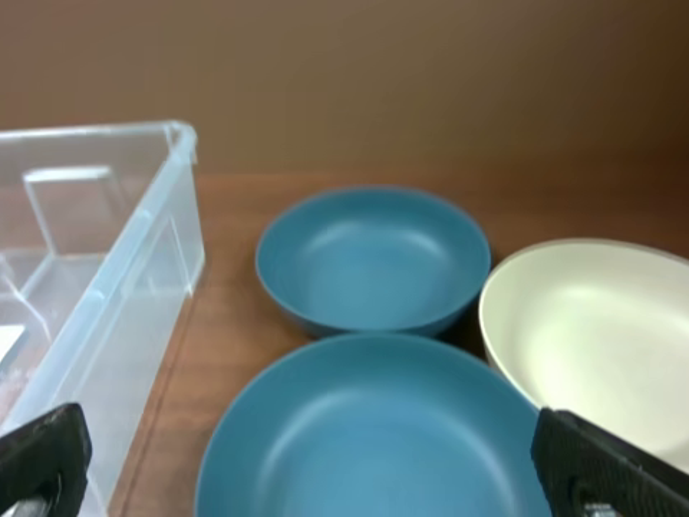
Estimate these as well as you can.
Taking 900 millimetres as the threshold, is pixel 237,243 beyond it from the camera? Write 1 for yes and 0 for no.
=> 0
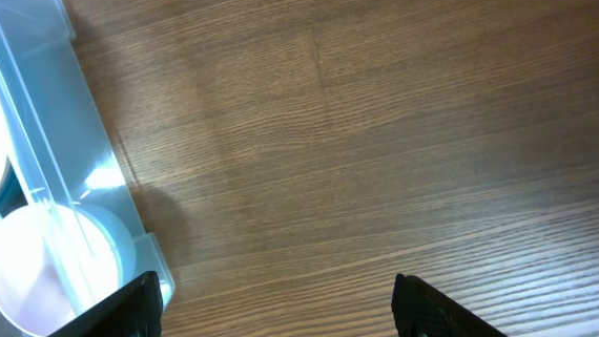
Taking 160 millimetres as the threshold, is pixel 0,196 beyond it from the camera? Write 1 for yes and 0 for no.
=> 1
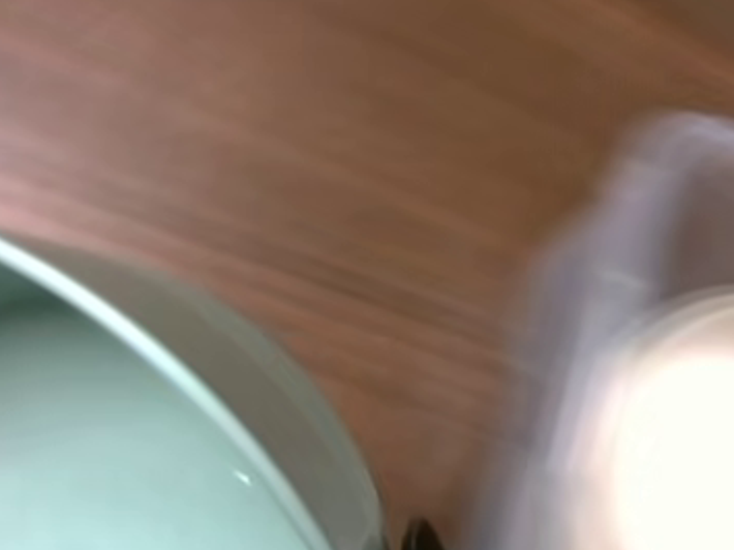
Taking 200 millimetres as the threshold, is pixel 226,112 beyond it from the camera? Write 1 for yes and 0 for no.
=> 1
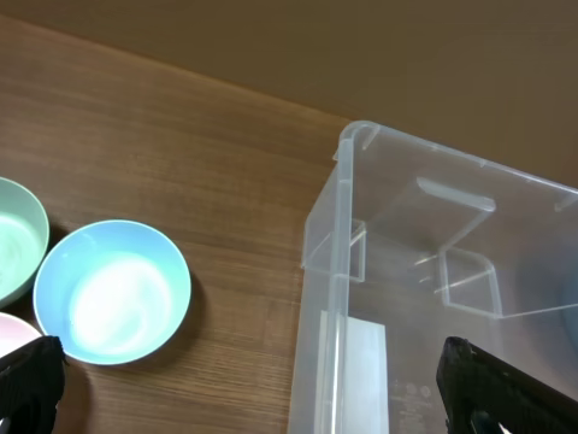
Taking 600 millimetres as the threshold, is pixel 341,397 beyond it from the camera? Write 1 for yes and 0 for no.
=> 0
